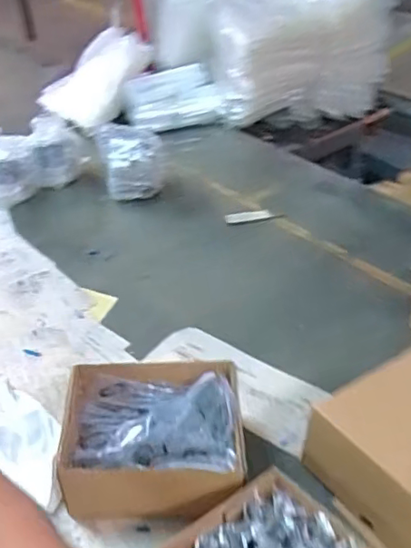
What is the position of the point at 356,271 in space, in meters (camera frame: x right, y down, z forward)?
(0.224, 0.000, 0.895)

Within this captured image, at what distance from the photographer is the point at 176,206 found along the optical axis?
1059 mm

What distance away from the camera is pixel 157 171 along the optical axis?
105.4 centimetres

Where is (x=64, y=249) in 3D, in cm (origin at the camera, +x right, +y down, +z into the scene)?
(-24.2, -4.1, 96.1)

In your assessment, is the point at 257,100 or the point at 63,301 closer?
the point at 63,301

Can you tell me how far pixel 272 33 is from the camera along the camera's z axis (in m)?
1.158

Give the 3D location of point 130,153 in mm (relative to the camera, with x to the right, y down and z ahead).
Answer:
(-139, -213, 1045)

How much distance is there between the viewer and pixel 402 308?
0.816 metres

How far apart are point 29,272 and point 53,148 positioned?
308 millimetres

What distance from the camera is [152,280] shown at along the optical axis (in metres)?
0.903

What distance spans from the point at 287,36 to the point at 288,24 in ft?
0.070

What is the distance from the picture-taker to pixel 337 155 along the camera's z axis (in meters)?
1.339

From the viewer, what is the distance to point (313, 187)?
1.100m

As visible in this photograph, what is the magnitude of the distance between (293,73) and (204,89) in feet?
0.716

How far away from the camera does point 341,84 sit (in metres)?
1.258

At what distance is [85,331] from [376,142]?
2.861 feet

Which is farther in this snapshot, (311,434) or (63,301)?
(63,301)

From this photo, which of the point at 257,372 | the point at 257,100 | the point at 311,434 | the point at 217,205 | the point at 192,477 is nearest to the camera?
the point at 192,477

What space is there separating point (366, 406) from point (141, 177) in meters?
0.630

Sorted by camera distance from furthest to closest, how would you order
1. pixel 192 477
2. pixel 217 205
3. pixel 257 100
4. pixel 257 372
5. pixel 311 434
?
pixel 257 100
pixel 217 205
pixel 257 372
pixel 311 434
pixel 192 477

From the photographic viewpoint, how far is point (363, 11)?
116.6 cm

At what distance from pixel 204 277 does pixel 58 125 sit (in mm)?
452

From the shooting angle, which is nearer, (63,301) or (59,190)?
(63,301)
